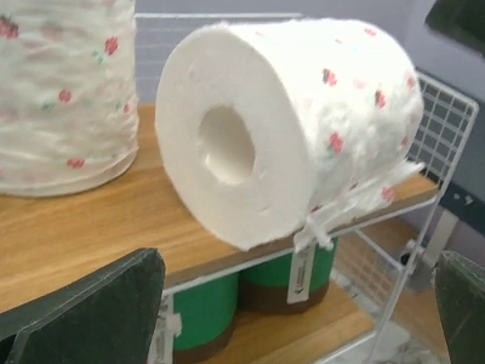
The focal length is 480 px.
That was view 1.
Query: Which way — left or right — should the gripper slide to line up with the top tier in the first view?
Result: left
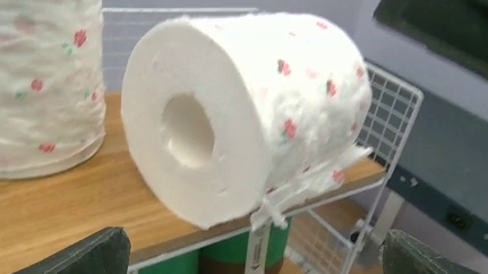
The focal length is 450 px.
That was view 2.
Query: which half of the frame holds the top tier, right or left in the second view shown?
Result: left
